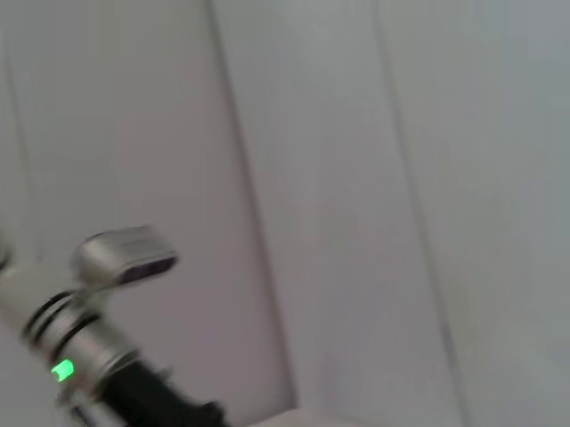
Query: What depth does the camera see the point at (x=490, y=287) at? Answer in inches.
Result: 23.7
Query: Which would the camera see as farther away: the point at (x=411, y=352) or the point at (x=290, y=331)?
Result: point at (x=290, y=331)
Query: Along the viewing direction, how far away is the point at (x=89, y=336)? Answer in inches.
Result: 19.4
Query: How much farther off is the point at (x=220, y=300) than the point at (x=456, y=275)? Answer in inches.
Result: 14.1
Query: Judging from the image, how far is the point at (x=290, y=331) from the point at (x=220, y=300)? Answer in inches.
Result: 6.0
Query: Work out how far the point at (x=265, y=67) is from the camera's viewpoint. Answer in inches.
Result: 37.2
